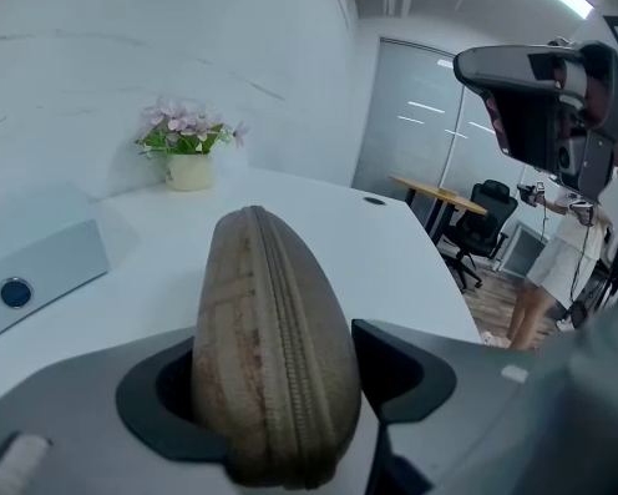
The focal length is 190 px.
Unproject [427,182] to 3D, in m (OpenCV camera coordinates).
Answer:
(1.418, -0.739, 1.985)

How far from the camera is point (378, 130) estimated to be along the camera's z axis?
1.877 m

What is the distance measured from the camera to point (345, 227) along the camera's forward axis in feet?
1.009

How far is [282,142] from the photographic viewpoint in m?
0.837

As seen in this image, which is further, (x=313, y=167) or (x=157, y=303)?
(x=313, y=167)

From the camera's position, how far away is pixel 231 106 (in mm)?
457

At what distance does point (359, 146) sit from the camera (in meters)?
1.985

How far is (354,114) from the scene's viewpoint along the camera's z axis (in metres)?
1.810

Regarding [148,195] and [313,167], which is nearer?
[148,195]

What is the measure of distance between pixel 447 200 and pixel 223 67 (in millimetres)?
1488

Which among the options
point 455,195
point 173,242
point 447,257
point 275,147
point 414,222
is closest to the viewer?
point 173,242

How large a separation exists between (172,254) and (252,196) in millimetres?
229

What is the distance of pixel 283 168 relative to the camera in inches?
37.35

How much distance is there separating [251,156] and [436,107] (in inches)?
88.17

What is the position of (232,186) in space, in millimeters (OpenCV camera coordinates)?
(-178, -143, 401)

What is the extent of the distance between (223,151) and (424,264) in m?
0.600

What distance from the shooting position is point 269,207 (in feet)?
1.066
